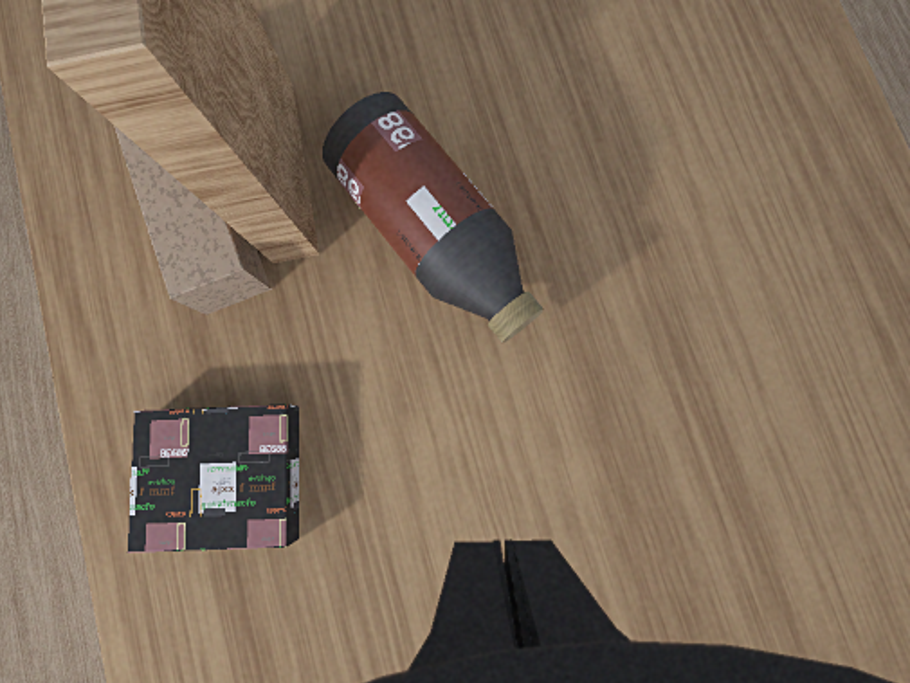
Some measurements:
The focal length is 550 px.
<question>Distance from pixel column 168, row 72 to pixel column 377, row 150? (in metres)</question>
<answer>0.13</answer>
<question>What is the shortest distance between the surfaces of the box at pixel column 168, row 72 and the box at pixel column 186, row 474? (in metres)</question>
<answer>0.09</answer>
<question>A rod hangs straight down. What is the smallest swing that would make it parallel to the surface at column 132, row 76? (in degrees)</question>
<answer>0</answer>
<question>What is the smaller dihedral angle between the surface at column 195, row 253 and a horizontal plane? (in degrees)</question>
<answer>0</answer>
